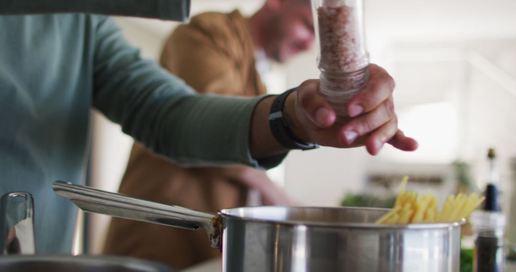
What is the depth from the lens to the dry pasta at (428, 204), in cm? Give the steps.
Opposite edges: (375, 222), (483, 198)
Actual span across the view ≈ 8.8 cm
Span in pixels = sqrt((483 - 375)^2 + (222 - 198)^2) = 111 px
Focal length ≈ 510 px
Distance from the camera = focal length * actual span / span in pixels = 510 * 8.8 / 111 = 40.4 cm
